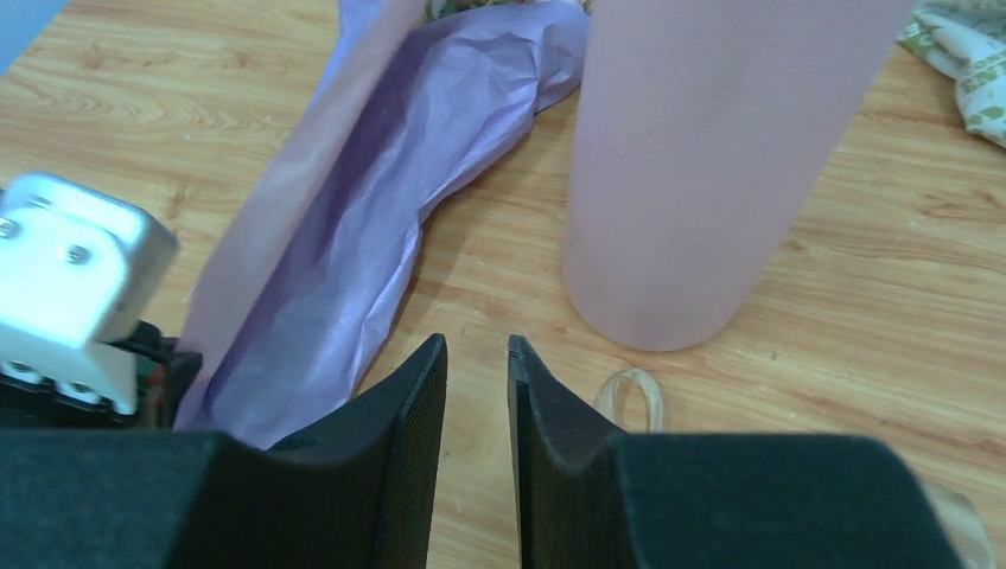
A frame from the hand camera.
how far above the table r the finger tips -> I'd estimate 20.7 centimeters.
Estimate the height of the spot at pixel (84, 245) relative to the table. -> It's 23.6 centimeters up.
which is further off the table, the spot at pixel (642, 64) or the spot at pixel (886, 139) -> The spot at pixel (642, 64) is higher.
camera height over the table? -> It's 34.9 centimeters up.
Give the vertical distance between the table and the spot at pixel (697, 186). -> It's 17.8 centimeters up.
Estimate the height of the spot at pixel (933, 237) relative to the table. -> It's 0.0 centimeters up.
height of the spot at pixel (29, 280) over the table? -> Its height is 23.8 centimeters.
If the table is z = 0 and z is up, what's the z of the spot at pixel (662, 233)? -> Its height is 14.3 centimeters.
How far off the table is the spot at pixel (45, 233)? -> Its height is 24.1 centimeters.
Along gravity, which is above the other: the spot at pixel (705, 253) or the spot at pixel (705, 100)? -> The spot at pixel (705, 100) is higher.
